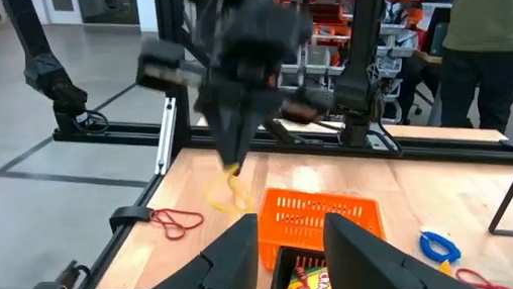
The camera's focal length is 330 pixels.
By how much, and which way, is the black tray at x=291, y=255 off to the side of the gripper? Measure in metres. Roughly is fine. Should be 0.03 metres right.
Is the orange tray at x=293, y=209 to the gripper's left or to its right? My answer: right.
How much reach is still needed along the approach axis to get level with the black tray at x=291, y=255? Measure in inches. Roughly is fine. About 8 inches along the axis.
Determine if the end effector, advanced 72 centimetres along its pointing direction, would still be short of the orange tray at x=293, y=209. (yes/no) no
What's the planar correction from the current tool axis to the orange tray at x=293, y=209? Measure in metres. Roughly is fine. The gripper should go 0.04 metres right and 0.16 metres down.
